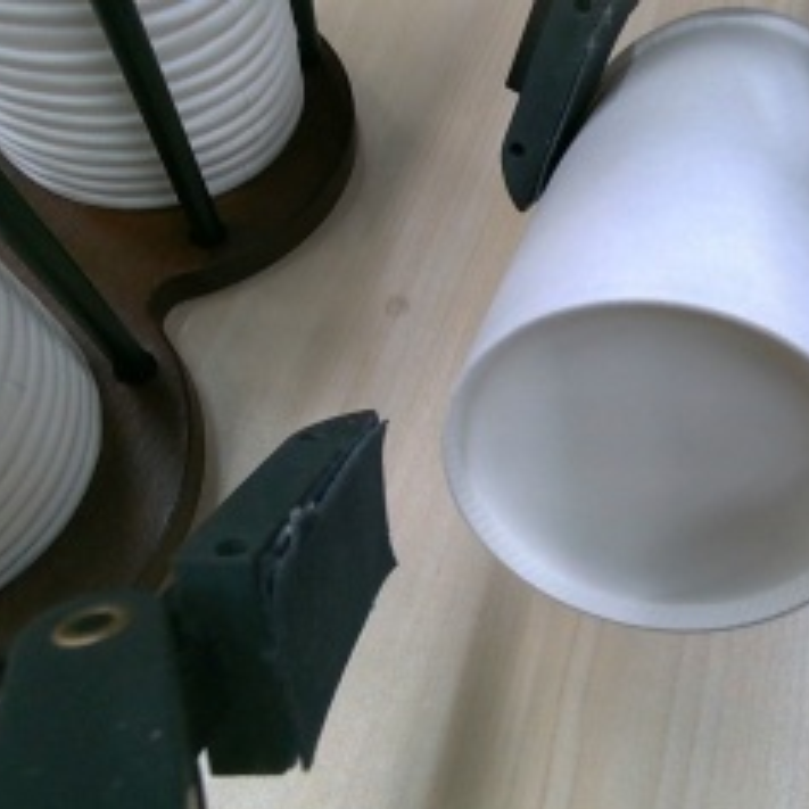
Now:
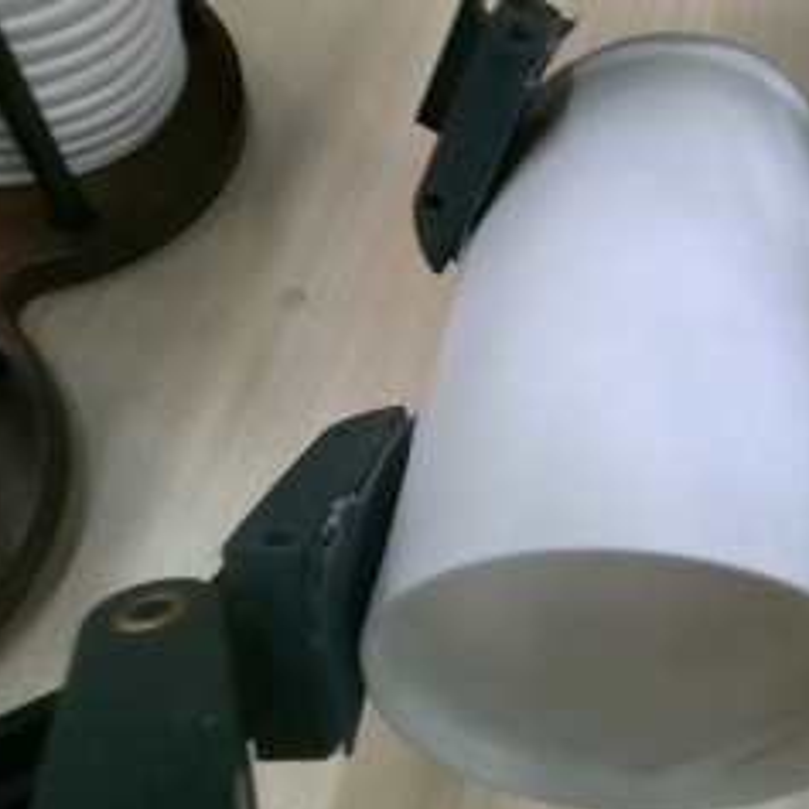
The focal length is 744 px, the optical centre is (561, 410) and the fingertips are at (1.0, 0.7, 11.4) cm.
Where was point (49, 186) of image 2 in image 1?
[190, 205]
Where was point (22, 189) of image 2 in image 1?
[168, 210]
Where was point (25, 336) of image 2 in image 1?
[168, 340]
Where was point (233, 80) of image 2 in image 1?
[346, 104]
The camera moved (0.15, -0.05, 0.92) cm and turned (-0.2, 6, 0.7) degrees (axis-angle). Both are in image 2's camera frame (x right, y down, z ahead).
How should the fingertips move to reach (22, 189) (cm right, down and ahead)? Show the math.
Same point in image 1: (168, 210)
Lens distortion: small
With the camera's turn undone = (168, 210) rotated by (0.2, -6, -0.7) degrees = (59, 200)
Shift in x = 59 − 22 = 37 px
Pixels from centre = 59 − 561 = -502 px
Depth = (focal length × move right − pixels from centre × move ahead) / shift = (744 × 0.15 − (-502) × 0.92) / 37 = (111.6 − (-461.84)) / 37 = 573.44 / 37 = 15.5 cm
Right of the camera ≈ -11.4 cm
Down from the camera ≈ -4.7 cm
From the fingertips = (right, down, depth) − fingertips = (-11.4, -4.7, 15.5) − (1.0, 0.7, 11.4) = (-12.4, -5.4, 4.1) cm
Between the fingers? no
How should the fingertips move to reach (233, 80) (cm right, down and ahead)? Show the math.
Same point in image 1: (346, 104)
Lens distortion: small
With the camera's turn undone = (346, 104) rotated by (0.2, -6, -0.7) degrees = (254, 93)
Shift in x = 254 − 233 = 21 px
Pixels from centre = 254 − 561 = -307 px
Depth = (focal length × move right − pixels from centre × move ahead) / shift = (744 × 0.15 − (-307) × 0.92) / 21 = (111.6 − (-282.44)) / 21 = 394.04 / 21 = 18.8 cm
Right of the camera = (x − centre x) × depth / focal length = (233 − 561) × 18.8 / 744 = -8.3 cm
Down from the camera = (y − centre y) × depth / focal length = (80 − 410) × 18.8 / 744 = -8.3 cm
From the fingertips = (right, down, depth) − fingertips = (-8.3, -8.3, 18.8) − (1.0, 0.7, 11.4) = (-9.3, -9.0, 7.4) cm
Between the fingers? no
